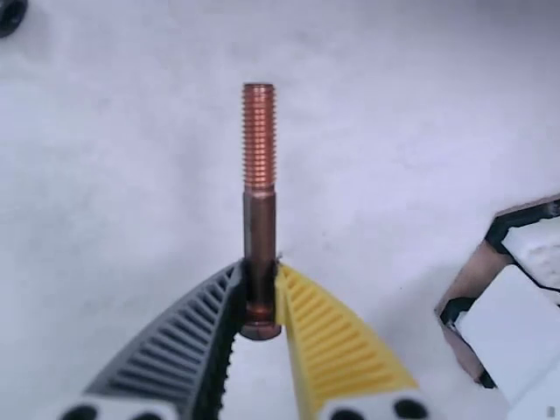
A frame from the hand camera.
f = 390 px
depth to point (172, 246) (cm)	19.5
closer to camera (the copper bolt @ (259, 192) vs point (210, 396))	point (210, 396)
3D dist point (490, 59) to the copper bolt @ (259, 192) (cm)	12.2
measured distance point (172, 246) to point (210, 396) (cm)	12.1
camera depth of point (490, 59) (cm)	16.6
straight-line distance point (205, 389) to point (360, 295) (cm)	14.2
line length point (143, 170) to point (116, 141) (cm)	1.6
